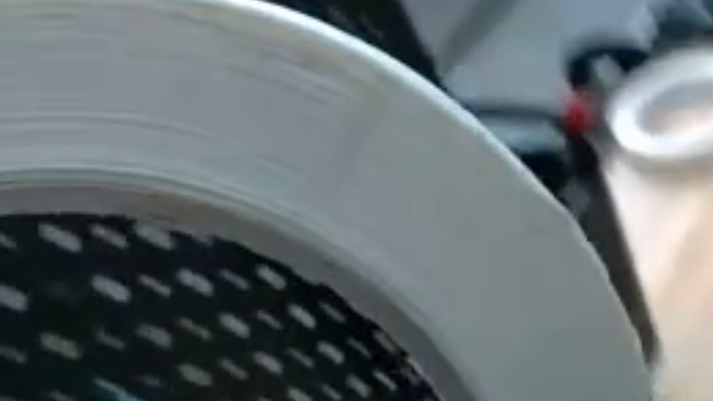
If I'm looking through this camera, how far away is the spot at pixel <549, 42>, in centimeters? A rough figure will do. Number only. 253
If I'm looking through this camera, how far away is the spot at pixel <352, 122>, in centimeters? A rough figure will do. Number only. 8
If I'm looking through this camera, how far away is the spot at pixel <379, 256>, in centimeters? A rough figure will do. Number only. 8
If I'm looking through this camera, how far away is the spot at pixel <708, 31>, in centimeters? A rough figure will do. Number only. 74
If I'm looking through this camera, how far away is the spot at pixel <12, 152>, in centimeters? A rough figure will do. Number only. 8
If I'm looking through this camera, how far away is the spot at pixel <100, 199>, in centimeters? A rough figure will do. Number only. 8
